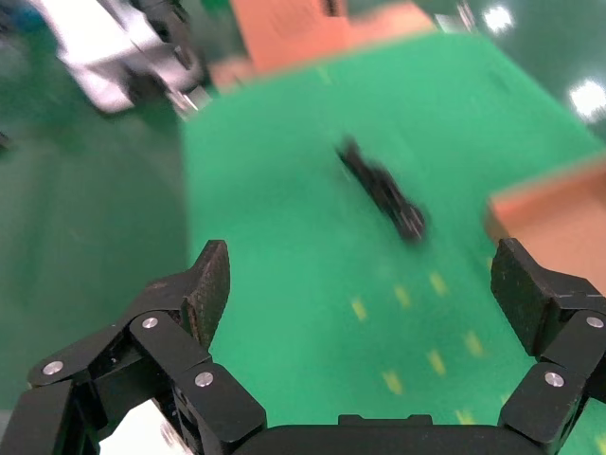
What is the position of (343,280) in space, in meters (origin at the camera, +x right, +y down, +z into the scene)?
(0.047, 0.061, 0.473)

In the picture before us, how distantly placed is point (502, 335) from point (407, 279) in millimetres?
114

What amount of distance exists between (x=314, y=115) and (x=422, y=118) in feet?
0.553

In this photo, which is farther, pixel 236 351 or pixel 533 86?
pixel 533 86

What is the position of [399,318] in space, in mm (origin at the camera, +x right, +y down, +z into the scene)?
(104, 97, 436)

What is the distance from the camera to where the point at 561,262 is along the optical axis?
17.28 inches

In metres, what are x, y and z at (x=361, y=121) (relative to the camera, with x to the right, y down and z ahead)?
(0.091, -0.163, 0.633)

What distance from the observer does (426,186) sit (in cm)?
54.0

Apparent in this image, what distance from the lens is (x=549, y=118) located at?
570mm

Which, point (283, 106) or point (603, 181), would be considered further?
point (283, 106)

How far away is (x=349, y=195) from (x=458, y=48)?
0.377m

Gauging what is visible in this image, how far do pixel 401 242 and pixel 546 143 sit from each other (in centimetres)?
26.2

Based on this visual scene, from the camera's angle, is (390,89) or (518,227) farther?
(390,89)

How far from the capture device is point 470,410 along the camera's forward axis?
37.0cm

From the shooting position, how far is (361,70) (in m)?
0.714

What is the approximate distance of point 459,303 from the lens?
1.428ft

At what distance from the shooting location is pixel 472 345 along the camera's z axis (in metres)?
0.406

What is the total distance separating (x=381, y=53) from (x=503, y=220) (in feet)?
1.388

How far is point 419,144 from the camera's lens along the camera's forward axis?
587 mm

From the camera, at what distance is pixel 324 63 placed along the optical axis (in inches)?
29.12

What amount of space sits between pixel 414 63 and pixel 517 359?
0.519 metres
